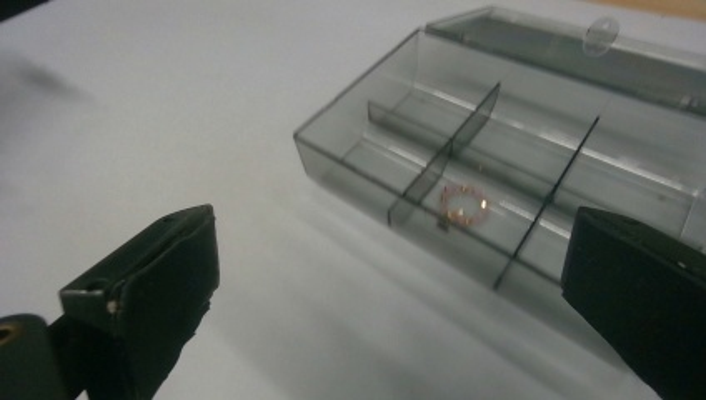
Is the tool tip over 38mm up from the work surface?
Yes.

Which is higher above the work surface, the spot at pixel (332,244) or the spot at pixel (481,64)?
spot at pixel (481,64)

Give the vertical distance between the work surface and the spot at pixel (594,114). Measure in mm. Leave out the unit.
25

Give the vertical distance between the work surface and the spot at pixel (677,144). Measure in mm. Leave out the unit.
24

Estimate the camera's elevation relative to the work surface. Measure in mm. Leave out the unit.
174

